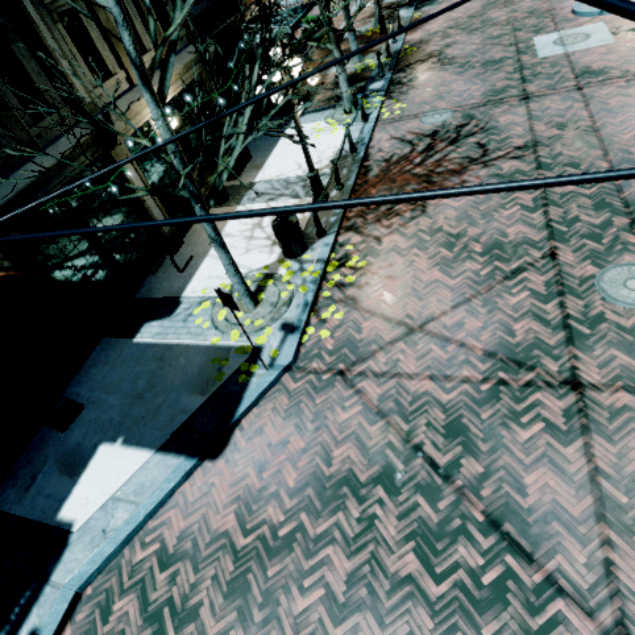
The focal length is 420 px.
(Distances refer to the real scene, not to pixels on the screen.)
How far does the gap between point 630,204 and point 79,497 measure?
1104 cm

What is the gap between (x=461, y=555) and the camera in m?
5.07

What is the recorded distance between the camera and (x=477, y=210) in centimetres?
922

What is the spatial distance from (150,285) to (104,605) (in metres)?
6.82

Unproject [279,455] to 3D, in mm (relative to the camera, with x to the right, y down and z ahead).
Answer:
(-589, 2096, 6532)

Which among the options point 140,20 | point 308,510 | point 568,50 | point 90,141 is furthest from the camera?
point 568,50

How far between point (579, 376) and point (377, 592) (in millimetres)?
3955

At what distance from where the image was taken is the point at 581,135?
396 inches

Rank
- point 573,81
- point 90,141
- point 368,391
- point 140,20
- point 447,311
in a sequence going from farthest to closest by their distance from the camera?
point 573,81 → point 140,20 → point 90,141 → point 447,311 → point 368,391

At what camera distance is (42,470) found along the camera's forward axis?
738 cm

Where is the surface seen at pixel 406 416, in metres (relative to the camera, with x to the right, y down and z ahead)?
(1.31, 1.47, 6.41)

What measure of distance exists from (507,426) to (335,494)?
99.8 inches

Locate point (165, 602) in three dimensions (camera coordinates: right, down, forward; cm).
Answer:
(-198, 368, 555)

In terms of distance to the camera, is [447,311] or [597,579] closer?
[597,579]

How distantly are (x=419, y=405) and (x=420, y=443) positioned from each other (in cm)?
61

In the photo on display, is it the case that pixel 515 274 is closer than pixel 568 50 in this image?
Yes

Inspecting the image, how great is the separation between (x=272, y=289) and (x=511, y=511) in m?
5.82

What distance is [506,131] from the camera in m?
11.1

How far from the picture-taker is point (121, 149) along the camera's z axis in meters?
9.38

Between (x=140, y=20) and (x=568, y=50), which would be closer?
(x=140, y=20)

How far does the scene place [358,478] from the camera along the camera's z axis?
5.97 meters

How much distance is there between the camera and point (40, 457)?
7600 millimetres

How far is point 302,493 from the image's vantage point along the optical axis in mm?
6042
